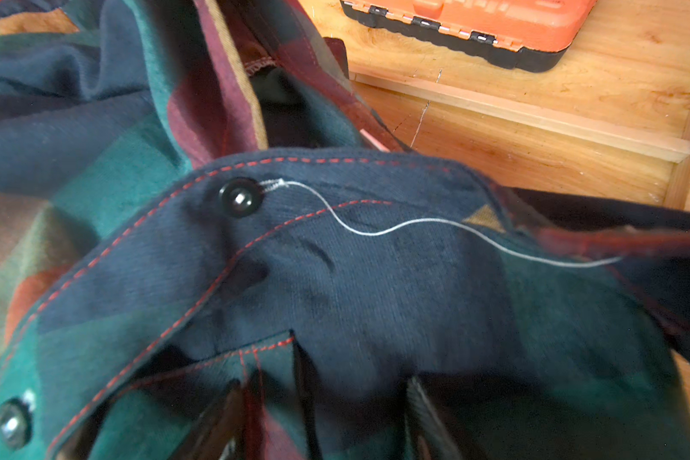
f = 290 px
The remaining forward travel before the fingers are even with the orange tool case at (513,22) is 26.0 cm.
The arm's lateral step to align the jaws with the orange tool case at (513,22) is 17.3 cm to the right.
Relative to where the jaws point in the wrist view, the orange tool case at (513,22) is 12.9 cm up.
